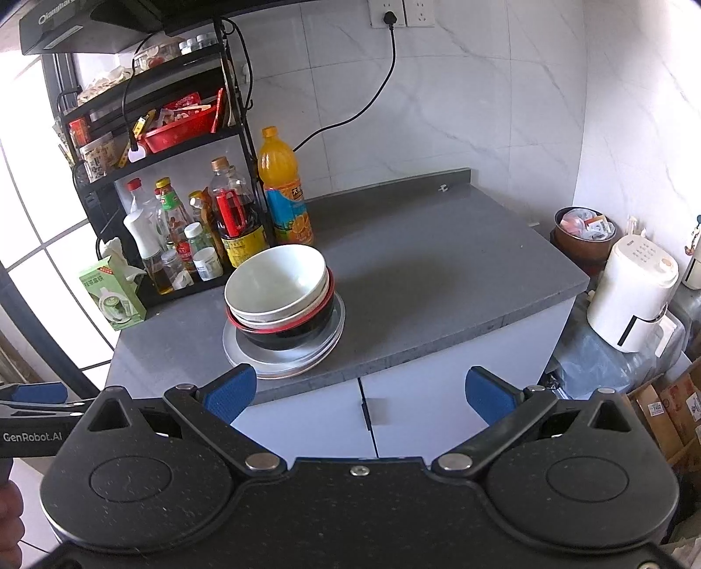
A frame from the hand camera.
Question: is the surface at (556, 305) further away than 1 meter from cam
True or false?
Answer: False

Question: From the camera, how far is the surface at (588, 181)? Roughly is fine. Reply in plain English.
Answer: The z-distance from the camera to the surface at (588, 181) is 0.99 meters.

Question: I want to know how far the surface at (212, 32) is from the camera. Roughly is fine. Reply in plain English.
Answer: Looking through the camera, the surface at (212, 32) is about 0.43 meters away.

